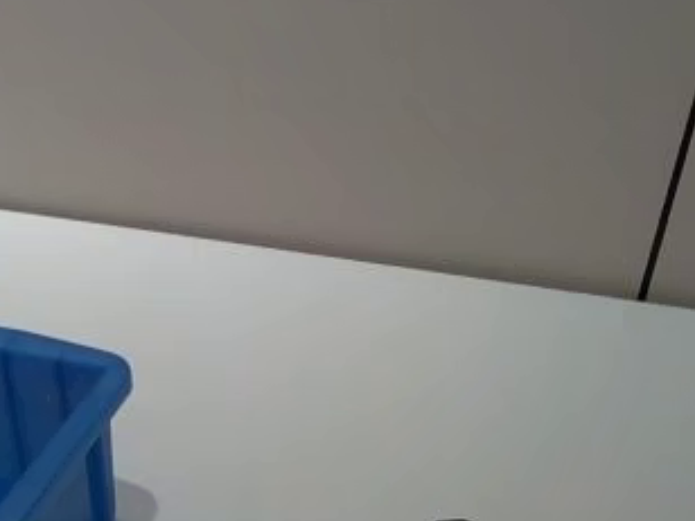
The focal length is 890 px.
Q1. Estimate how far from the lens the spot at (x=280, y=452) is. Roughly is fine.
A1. The camera is 39cm from the spot at (x=280, y=452).

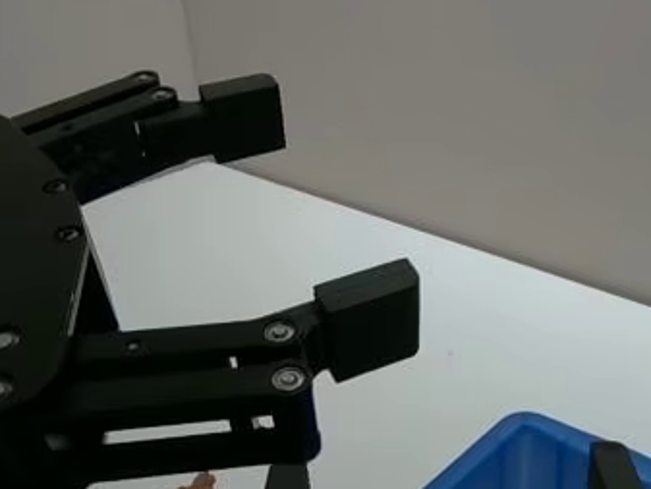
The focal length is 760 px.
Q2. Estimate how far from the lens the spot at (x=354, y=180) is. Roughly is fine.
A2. The camera is 74cm from the spot at (x=354, y=180).

